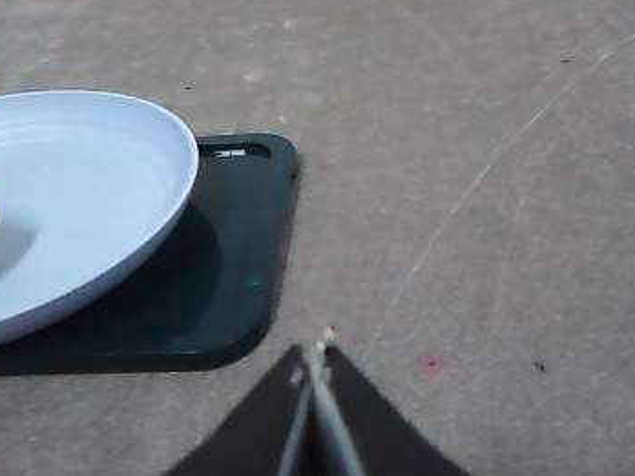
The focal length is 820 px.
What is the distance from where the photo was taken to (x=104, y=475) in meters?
0.269

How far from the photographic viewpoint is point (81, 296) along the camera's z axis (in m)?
0.301

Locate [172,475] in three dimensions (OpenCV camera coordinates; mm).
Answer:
(-16, 25, 90)

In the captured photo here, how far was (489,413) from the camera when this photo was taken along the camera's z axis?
27.5 centimetres

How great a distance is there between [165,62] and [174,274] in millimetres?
237

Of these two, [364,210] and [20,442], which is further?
[364,210]

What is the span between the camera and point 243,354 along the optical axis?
12.04 inches

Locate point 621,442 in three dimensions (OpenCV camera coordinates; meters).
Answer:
(0.094, 0.063, 0.260)

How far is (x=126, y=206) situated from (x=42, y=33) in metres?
0.286

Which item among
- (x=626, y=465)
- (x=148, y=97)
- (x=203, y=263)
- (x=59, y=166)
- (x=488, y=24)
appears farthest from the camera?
(x=488, y=24)

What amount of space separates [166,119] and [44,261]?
9.0cm

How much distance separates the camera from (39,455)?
0.912 feet

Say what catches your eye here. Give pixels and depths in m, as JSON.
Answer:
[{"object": "plate", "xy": [97, 165], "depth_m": 0.407}, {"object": "black tray", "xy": [208, 283], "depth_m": 0.335}]

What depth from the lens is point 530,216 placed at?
360 millimetres

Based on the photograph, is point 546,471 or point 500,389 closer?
point 546,471

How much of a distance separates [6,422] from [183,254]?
99 millimetres

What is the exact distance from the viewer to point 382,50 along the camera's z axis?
0.519 meters

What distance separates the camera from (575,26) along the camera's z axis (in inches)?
20.43
